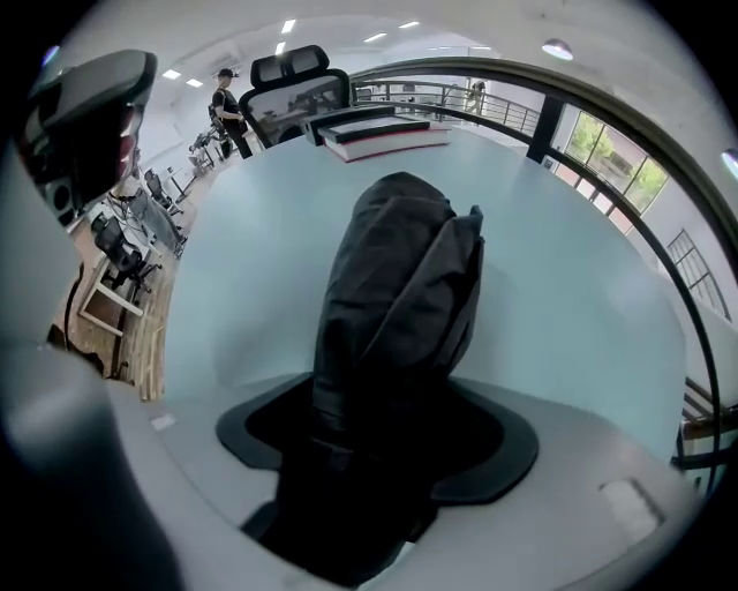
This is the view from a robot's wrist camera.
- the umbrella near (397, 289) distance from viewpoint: 8.8 centimeters.
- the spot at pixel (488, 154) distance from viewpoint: 26.4 centimeters.
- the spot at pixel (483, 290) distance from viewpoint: 12.4 centimeters.
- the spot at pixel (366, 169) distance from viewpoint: 22.6 centimeters.
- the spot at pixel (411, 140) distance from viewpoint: 26.8 centimeters.
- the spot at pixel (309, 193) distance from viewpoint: 20.6 centimeters.
